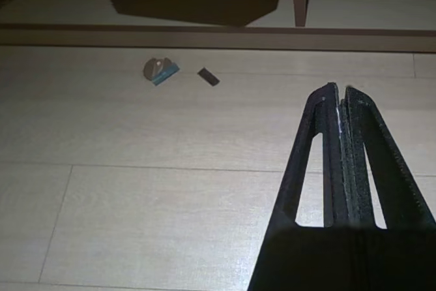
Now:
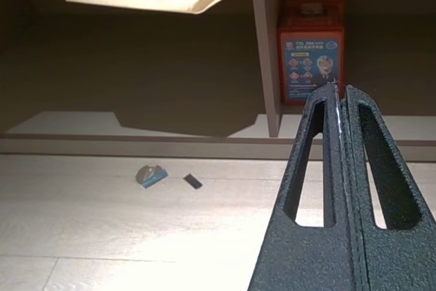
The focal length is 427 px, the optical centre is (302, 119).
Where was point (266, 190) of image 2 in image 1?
[291, 87]
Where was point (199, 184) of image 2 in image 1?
[216, 80]
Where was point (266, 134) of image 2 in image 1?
[291, 23]
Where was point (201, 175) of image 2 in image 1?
[217, 70]
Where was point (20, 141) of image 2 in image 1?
[2, 32]
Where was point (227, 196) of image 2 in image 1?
[249, 94]
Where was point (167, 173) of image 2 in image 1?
[178, 67]
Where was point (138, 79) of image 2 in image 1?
out of view
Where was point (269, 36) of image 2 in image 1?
out of view
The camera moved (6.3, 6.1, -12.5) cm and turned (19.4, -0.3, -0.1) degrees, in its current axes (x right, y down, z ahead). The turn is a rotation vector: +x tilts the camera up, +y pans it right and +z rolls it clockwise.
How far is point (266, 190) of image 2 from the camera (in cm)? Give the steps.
Same point in image 1: (291, 87)
Lens distortion: small
Without the rotation = (291, 87) rotated by (-19.4, 0.3, 0.1) degrees = (293, 234)
Parallax in y = 234 - 190 = 44 px
Pixels from centre = 234 - 119 = 115 px
Depth = (focal length * move down - pixels from centre * move ahead) / parallax = (427 * 6.1 - 115 * (-12.5)) / 44 = (2604.7 - (-1437.5)) / 44 = 4042.2 / 44 = 91.9 cm
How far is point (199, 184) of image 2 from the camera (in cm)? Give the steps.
Same point in image 1: (216, 80)
Lens distortion: small
Without the rotation = (216, 80) rotated by (-19.4, 0.3, 0.1) degrees = (216, 227)
Parallax in y = 227 - 184 = 43 px
Pixels from centre = 227 - 119 = 108 px
Depth = (focal length * move down - pixels from centre * move ahead) / parallax = (427 * 6.1 - 108 * (-12.5)) / 43 = (2604.7 - (-1350)) / 43 = 3954.7 / 43 = 92.0 cm
